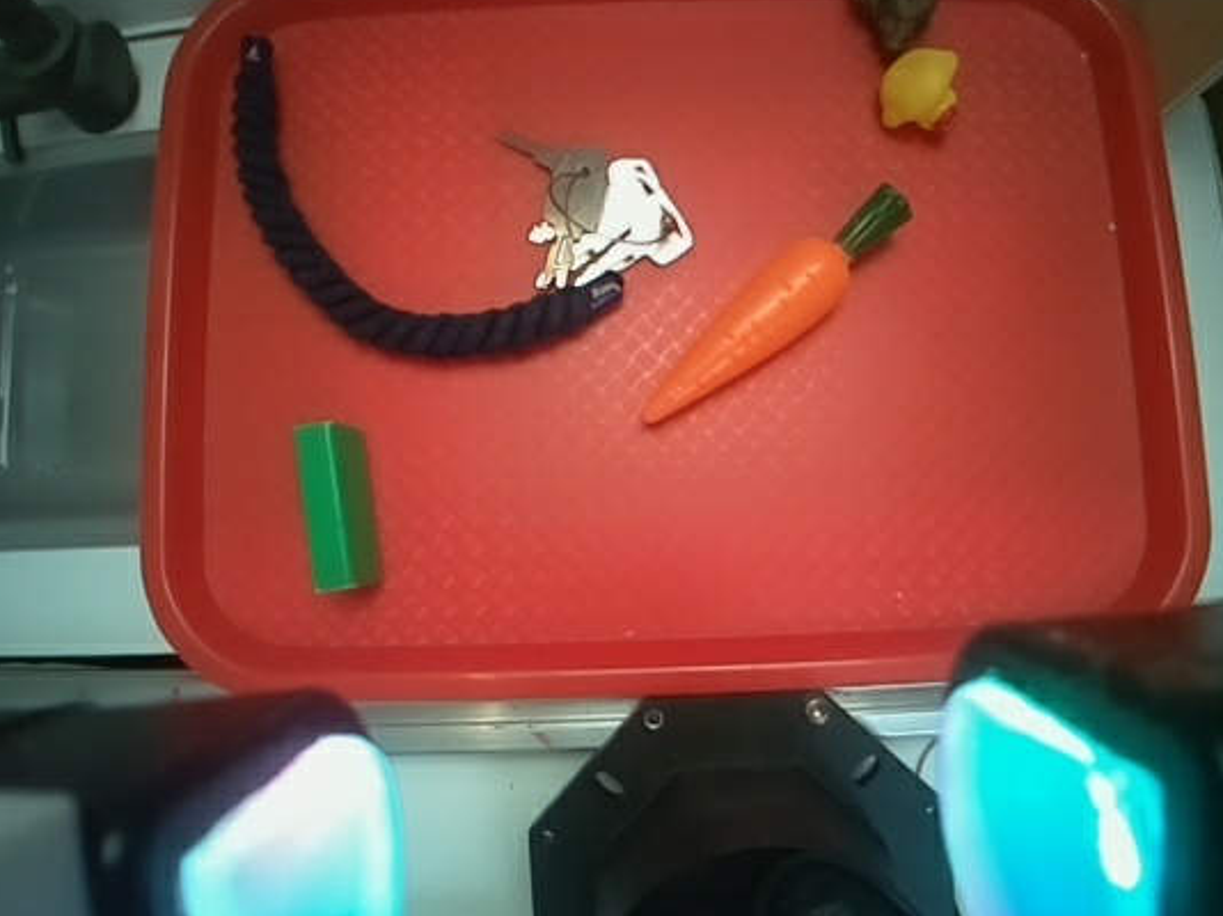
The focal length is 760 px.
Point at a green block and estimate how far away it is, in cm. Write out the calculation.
Location: (335, 507)
Endpoints: (326, 421), (347, 589)
Apparent size = √((347 − 326)² + (589 − 421)²) = 169 px
Real size ≈ 6.1 cm
Distance from the camera = focal length × real size ÷ apparent size = 760 × 6.1 ÷ 169 = 27.4 cm
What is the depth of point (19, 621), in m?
0.292
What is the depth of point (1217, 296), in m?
0.300
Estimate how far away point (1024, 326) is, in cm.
29.8
